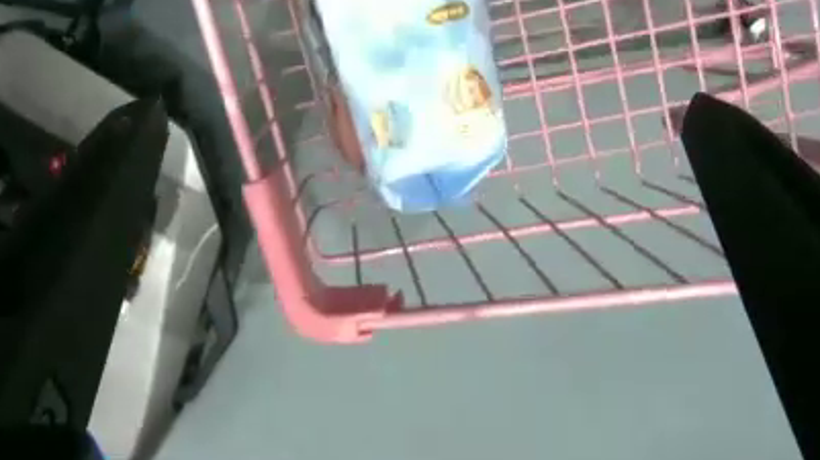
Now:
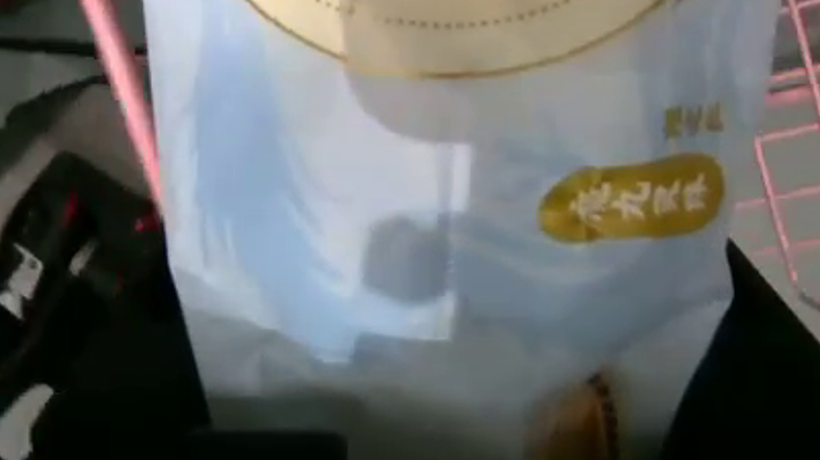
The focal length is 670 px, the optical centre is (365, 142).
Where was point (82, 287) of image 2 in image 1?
out of view
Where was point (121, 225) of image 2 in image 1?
[35, 163]
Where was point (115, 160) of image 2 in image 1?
[31, 102]
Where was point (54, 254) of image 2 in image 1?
out of view
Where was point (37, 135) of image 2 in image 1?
out of view
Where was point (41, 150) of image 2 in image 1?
out of view
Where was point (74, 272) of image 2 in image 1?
out of view
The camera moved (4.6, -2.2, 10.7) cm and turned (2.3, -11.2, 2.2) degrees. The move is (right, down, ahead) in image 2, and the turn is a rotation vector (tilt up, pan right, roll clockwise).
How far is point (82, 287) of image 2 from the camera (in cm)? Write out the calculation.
Match in image 1: out of view, so can't triangulate
Estimated depth ≈ 82.5 cm
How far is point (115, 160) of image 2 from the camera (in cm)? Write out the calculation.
Match in image 1: (31, 102)
Lens distortion: small
Without the rotation = (31, 102) rotated by (-2.3, 11.2, -2.2) degrees = (181, 140)
Parallax in x = 181 - 115 = 66 px
Pixels from centre = 181 - 365 = -184 px
Depth = (focal length * move right - pixels from centre * move ahead) / parallax = (670 * 4.6 - (-184) * 10.7) / 66 = (3082 - (-1968.8)) / 66 = 5050.8 / 66 = 76.5 cm
